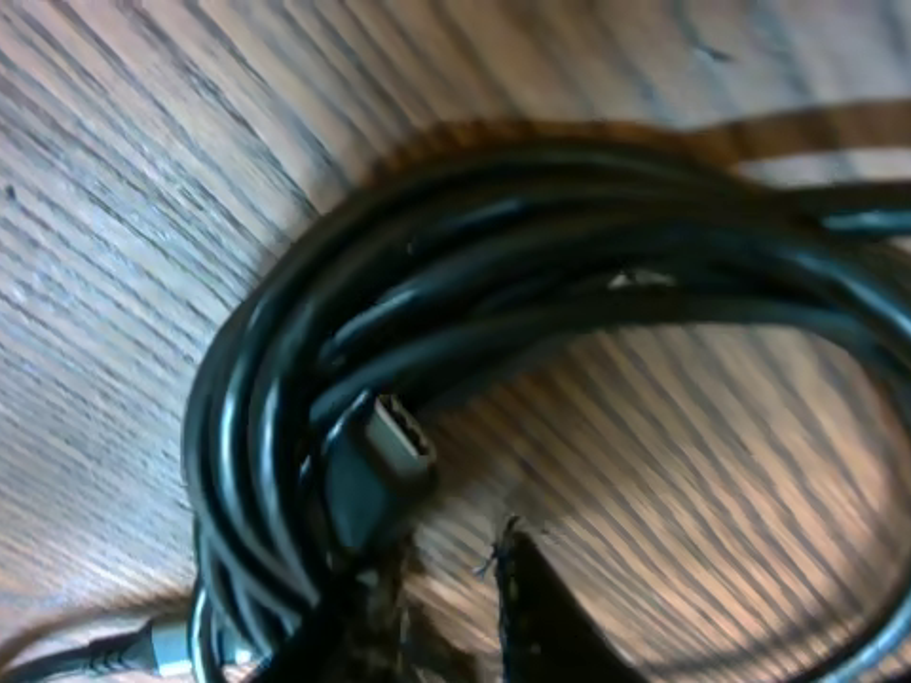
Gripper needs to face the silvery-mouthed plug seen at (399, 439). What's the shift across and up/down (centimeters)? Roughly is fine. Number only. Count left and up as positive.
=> (1, 3)
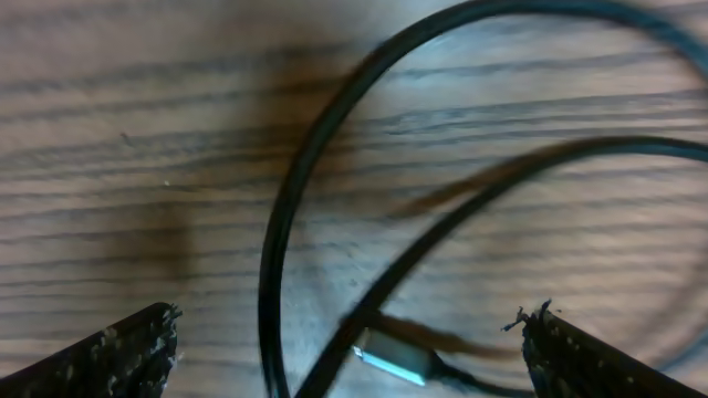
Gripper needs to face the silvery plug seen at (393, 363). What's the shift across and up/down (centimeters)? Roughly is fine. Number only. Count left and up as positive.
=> (-1, -2)
